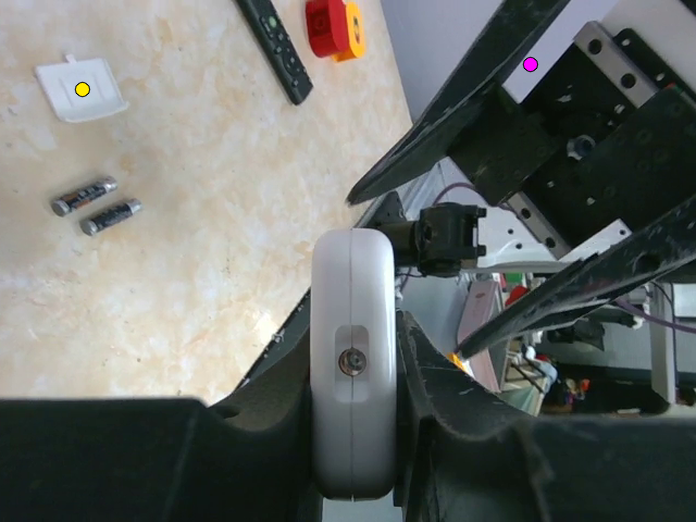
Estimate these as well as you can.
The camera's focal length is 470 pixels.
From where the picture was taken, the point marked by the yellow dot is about 30.8cm away.
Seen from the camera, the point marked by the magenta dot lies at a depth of 71.3cm.
